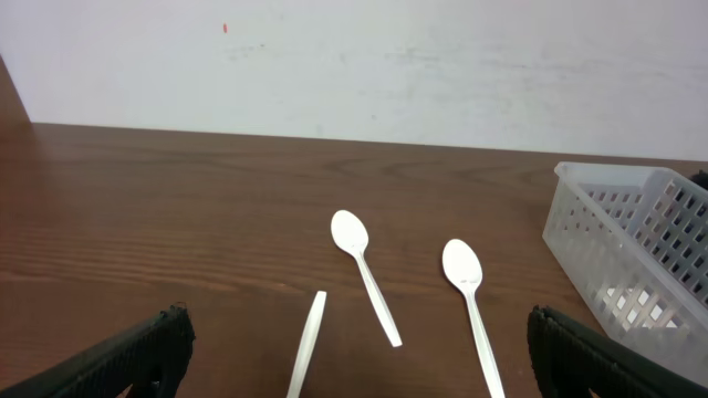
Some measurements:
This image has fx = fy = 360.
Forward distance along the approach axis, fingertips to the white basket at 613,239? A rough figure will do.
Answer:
~0.17 m
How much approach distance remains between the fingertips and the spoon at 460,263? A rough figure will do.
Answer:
~0.22 m
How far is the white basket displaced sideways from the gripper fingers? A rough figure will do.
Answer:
right by 0.20 m
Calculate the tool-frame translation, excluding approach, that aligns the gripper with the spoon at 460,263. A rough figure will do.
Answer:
right by 0.10 m; down by 0.14 m
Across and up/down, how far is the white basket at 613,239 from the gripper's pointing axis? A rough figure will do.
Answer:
right by 0.20 m; down by 0.08 m
